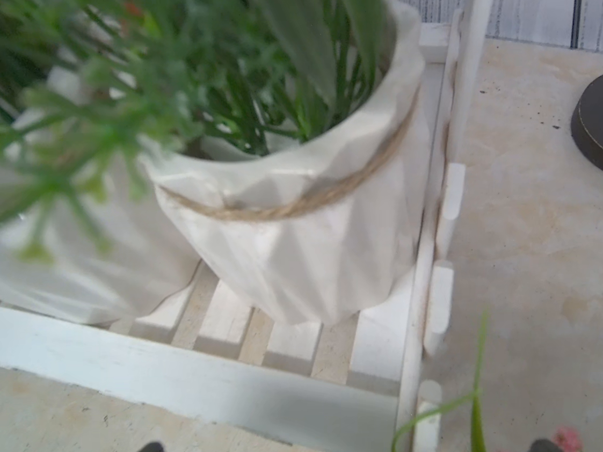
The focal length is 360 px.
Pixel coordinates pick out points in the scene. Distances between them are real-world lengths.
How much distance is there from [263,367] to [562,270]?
23.3 cm

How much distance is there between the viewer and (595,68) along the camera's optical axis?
31.9 cm

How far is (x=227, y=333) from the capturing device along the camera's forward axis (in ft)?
0.46

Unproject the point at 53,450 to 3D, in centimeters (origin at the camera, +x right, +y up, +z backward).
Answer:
(-17.2, -14.7, -27.5)

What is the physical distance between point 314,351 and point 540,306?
0.19m

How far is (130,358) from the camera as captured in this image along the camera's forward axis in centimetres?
14.0

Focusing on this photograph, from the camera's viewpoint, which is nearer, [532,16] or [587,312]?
[587,312]

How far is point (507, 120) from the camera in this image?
315mm

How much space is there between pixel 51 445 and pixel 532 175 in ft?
1.36

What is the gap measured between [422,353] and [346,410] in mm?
29

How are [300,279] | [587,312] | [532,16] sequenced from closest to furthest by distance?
[300,279], [587,312], [532,16]

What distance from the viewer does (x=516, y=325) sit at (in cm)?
23.1

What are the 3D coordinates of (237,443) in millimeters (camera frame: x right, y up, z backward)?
(-41, -135, -243)

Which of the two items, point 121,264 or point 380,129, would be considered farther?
point 121,264

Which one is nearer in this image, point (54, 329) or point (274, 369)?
point (274, 369)

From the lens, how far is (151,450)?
0.09 meters

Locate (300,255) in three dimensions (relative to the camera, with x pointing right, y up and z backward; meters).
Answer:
(0.000, -0.007, -0.092)

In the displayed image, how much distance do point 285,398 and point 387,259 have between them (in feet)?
0.18

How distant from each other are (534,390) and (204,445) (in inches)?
8.65

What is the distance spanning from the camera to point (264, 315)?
144 mm

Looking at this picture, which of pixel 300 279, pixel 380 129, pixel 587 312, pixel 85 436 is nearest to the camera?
pixel 380 129

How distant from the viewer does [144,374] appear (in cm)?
13.6

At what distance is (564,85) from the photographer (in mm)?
320
